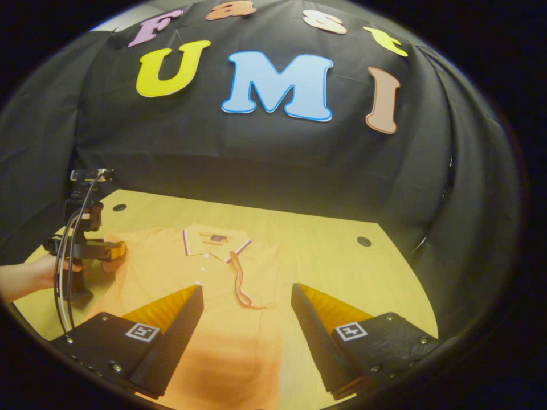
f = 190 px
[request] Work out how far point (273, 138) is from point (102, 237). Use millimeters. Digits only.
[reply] 617
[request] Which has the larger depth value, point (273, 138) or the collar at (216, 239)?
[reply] point (273, 138)
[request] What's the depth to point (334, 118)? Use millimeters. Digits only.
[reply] 511
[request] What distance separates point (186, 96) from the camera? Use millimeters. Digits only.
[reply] 465
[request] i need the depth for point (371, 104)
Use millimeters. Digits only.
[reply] 476
